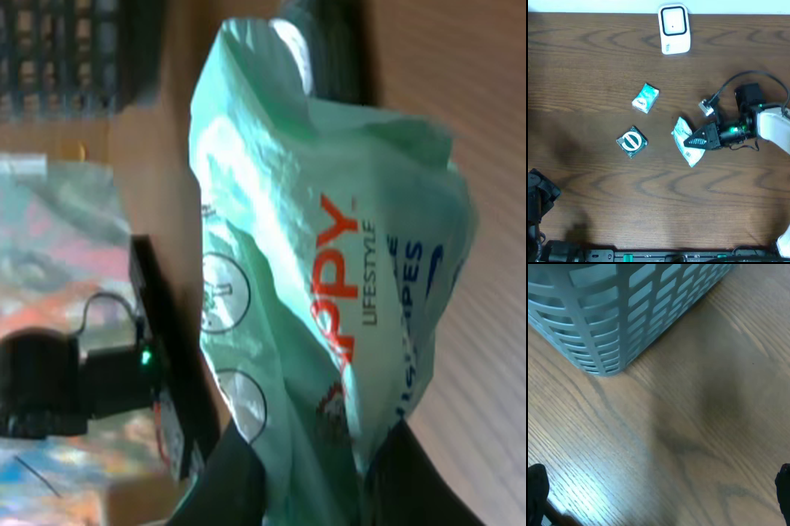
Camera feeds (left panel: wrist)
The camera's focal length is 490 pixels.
How far is the green pouch at column 334, row 251 from where the picture was taken?
0.070 m

How far is the mint packet at column 304, row 251 from where the picture was taken?
0.070 m

How far is the surface at column 525, row 188 from where the picture was taken?
0.126 m

How far is the surface at column 486, row 240 from where the picture was taken?
0.139 m

How far is the surface at column 300, row 326 from where the picture was taken?
0.075 m

How far is the surface at column 30, row 230 from where the picture was taken?
0.960 m

What's farther from the viewpoint: the surface at column 210, row 395 or the surface at column 44, row 322?
the surface at column 44, row 322

